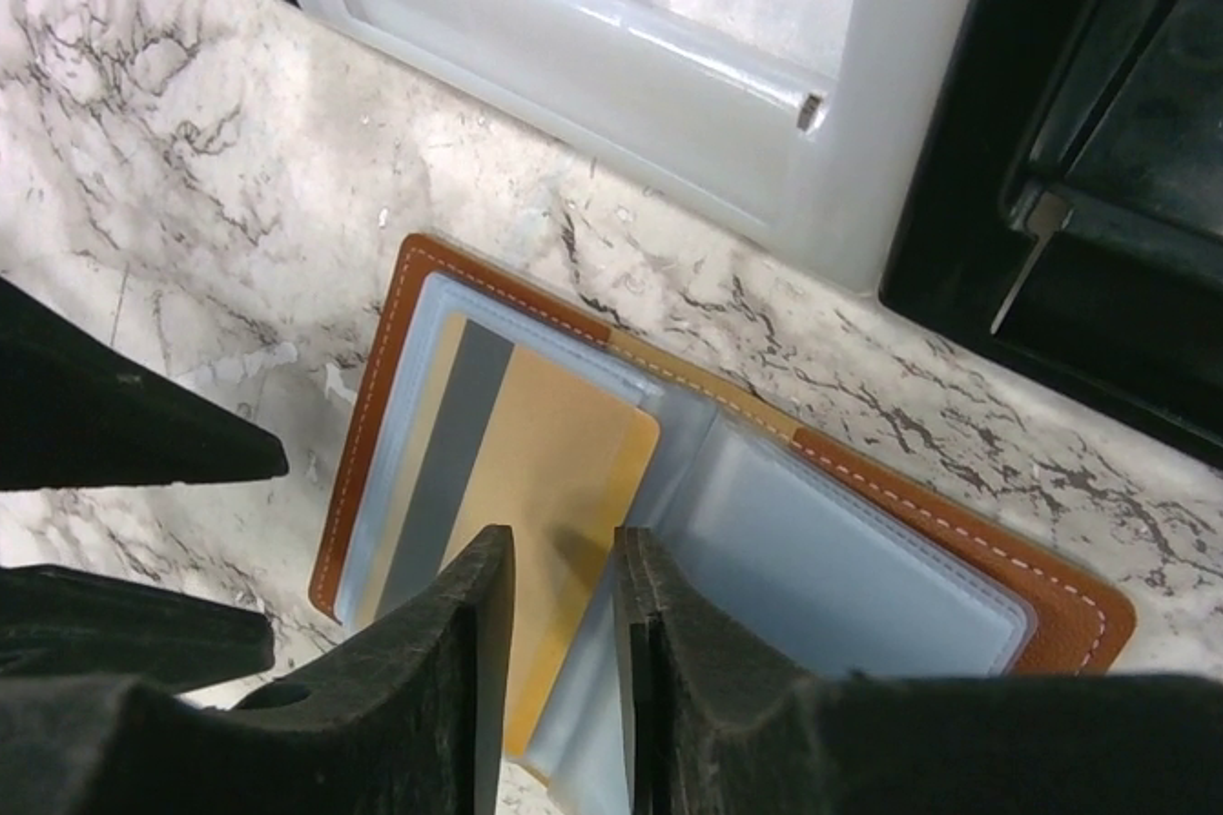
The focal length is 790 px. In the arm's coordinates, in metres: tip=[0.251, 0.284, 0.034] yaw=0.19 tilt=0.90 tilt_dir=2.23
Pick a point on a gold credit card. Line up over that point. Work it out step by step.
Gold credit card: pixel (562, 465)
Going straight down, the gripper lands at: (594, 529)
Error right in the image ≈ -0.008 m
Error up in the image ≈ 0.012 m
Image right, in the arm's axes = (cos(yaw), sin(yaw)) = (cos(0.19), sin(0.19)) = (0.982, 0.189)
Image up, in the arm's axes = (-sin(yaw), cos(yaw)) = (-0.189, 0.982)
Move = error right × image right + error up × image up = -0.008 × (0.982, 0.189) + 0.012 × (-0.189, 0.982) = (-0.010, 0.010) m
New position = tip + move = (0.251, 0.284) + (-0.010, 0.010) = (0.241, 0.294) m
Length of the move = √((-0.010)² + 0.010²) = 0.014 m
Lined up before moving (within 0.02 m)? 0.014 < 0.02, so yes
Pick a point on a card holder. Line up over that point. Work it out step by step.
Card holder: pixel (954, 529)
Going straight down, the gripper lands at: (594, 529)
Error right in the image ≈ 0.065 m
Error up in the image ≈ 0.005 m
Image right, in the arm's axes = (cos(yaw), sin(yaw)) = (cos(0.19), sin(0.19)) = (0.982, 0.189)
Image up, in the arm's axes = (-sin(yaw), cos(yaw)) = (-0.189, 0.982)
Move = error right × image right + error up × image up = 0.065 × (0.982, 0.189) + 0.005 × (-0.189, 0.982) = (0.063, 0.017) m
New position = tip + move = (0.251, 0.284) + (0.063, 0.017) = (0.314, 0.301) m
Length of the move = √(0.063² + 0.017²) = 0.065 m
Lined up before moving (within 0.02 m)? 0.065 ≥ 0.02, so no
